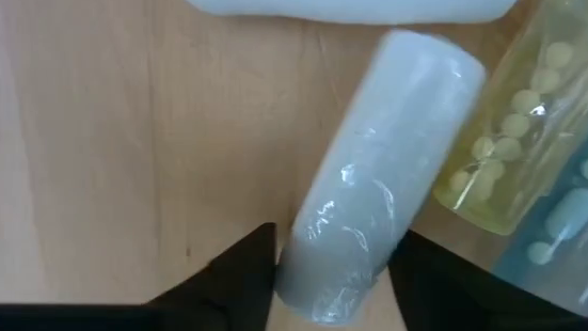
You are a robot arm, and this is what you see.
1. camera to the yellow packet located at column 530, row 122 distance pls
(Unit: inches)
Close to 3.4 inches.
2. camera to the point at column 426, row 19 distance pls
(Unit: inches)
Close to 3.0 inches.
3. camera to the point at column 471, row 286 distance pls
(Unit: inches)
Close to 2.6 inches.
4. camera to the point at column 34, row 153 distance pls
(Unit: inches)
Close to 4.3 inches.
5. camera to the point at column 67, row 32 distance pls
(Unit: inches)
Close to 3.8 inches.
6. camera to the point at column 253, row 130 distance pls
(Unit: inches)
Close to 3.8 inches.
7. How far does the camera sit from the point at column 442, row 44 in inches?
Approximately 2.8 inches.
